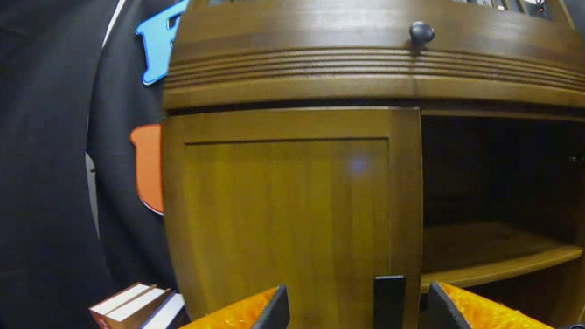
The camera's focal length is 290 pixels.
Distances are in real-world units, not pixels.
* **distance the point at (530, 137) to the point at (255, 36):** 47 cm
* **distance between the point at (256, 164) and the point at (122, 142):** 70 cm
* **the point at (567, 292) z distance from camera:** 22 cm
